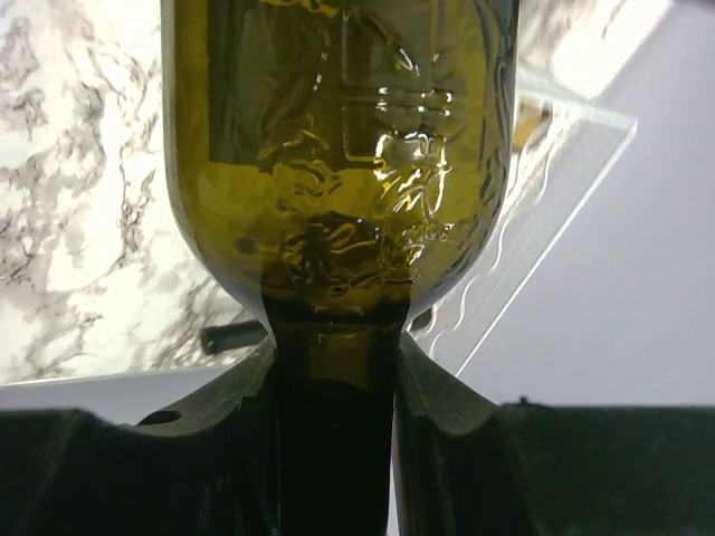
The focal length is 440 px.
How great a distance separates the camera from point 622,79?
57.5 centimetres

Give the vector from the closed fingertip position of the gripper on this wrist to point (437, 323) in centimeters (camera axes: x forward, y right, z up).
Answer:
(45.4, 11.1, -5.2)

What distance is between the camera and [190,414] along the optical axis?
0.072 metres

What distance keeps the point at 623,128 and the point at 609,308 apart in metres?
0.277

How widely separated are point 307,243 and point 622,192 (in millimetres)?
618

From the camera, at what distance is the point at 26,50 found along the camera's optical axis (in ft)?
0.857

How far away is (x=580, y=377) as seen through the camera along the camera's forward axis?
1.962ft

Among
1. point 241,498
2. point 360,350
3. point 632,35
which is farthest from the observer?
point 632,35

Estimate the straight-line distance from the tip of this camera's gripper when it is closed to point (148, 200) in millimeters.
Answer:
286

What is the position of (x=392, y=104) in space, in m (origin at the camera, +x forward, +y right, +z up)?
(0.066, 0.005, 0.025)

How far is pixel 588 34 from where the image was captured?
495mm

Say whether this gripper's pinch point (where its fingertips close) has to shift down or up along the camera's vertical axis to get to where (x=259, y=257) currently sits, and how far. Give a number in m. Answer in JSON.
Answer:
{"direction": "up", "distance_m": 0.022}

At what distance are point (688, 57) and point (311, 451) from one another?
66.5 centimetres

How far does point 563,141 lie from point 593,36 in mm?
141

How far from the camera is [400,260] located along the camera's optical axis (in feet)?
0.246

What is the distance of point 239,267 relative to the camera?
79 mm

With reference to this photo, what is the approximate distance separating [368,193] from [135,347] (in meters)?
0.478

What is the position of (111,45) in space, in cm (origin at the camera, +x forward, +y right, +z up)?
(28.0, -16.2, 14.6)

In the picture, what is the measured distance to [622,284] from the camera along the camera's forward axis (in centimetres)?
56.5

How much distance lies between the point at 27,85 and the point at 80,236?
0.401ft

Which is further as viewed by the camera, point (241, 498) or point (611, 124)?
point (611, 124)

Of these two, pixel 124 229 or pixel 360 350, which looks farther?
pixel 124 229

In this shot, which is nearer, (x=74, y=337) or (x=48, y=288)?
(x=48, y=288)

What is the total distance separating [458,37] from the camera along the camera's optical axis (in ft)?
0.222

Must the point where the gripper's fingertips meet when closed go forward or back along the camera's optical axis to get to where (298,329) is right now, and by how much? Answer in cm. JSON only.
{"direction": "back", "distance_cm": 6.4}

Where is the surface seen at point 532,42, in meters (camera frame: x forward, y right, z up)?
(0.462, 0.182, 0.243)

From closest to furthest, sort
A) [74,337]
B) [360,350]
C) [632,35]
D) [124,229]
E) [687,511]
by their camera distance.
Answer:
[687,511] < [360,350] < [124,229] < [74,337] < [632,35]
